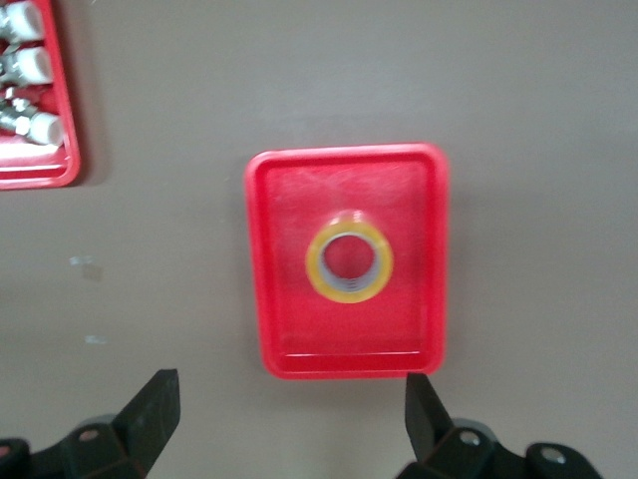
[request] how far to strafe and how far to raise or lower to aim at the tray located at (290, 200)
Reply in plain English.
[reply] Roughly 2.9 cm left and 7.3 cm up.
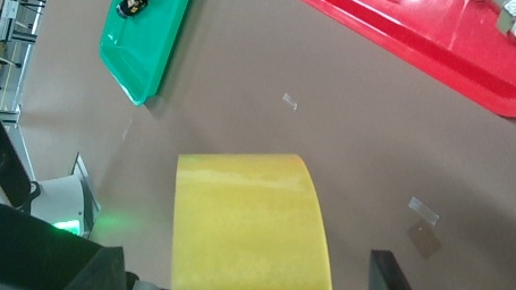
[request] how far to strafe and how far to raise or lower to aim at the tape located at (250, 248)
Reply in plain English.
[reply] Roughly 0.0 cm left and 1.0 cm up.
